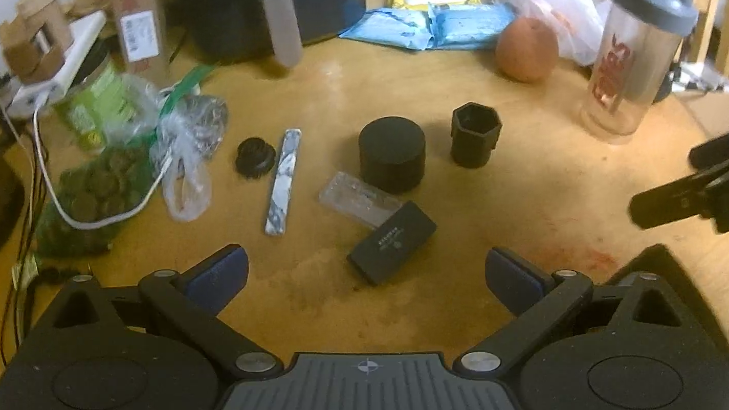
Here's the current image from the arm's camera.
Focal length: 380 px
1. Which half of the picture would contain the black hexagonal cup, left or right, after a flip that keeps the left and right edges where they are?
right
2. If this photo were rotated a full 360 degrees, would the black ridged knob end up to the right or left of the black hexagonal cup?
left
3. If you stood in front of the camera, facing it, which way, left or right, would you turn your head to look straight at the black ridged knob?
right
